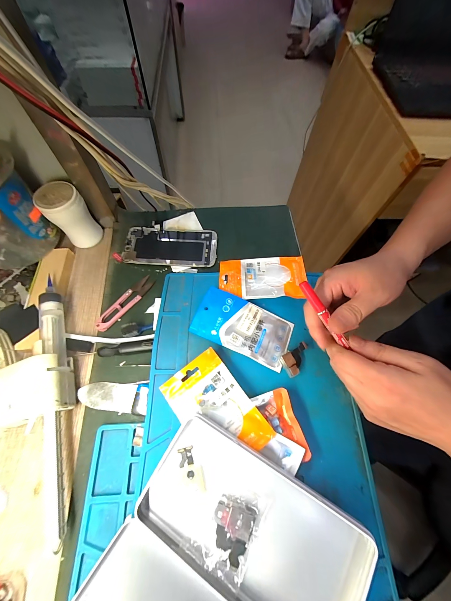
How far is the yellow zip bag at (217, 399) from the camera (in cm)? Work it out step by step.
Opposite edges: (191, 361), (258, 451)
Real span ~ 12.5 cm
Span in pixels = sqrt((258 - 191)**2 + (451 - 361)**2) = 112 px
Focal length ~ 230 px
Depth = focal length * real span / span in pixels = 230 * 12.5 / 112 = 25.7 cm
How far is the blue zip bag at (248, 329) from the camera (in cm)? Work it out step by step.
Opposite edges: (198, 307), (287, 348)
Real span ~ 12.7 cm
Span in pixels = sqrt((287 - 198)**2 + (348 - 307)**2) = 98 px
Depth = focal length * real span / span in pixels = 230 * 12.7 / 98 = 29.8 cm
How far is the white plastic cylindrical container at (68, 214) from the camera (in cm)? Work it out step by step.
Opposite edges: (44, 184), (97, 244)
Real span ~ 11.9 cm
Span in pixels = sqrt((97 - 44)**2 + (244 - 184)**2) = 80 px
Depth = focal length * real span / span in pixels = 230 * 11.9 / 80 = 34.2 cm
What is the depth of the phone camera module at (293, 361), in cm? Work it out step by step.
Opposite edges: (281, 363), (307, 346)
Real span ~ 4.0 cm
Span in pixels = sqrt((307 - 281)**2 + (363 - 346)**2) = 31 px
Depth = focal length * real span / span in pixels = 230 * 4.0 / 31 = 29.7 cm
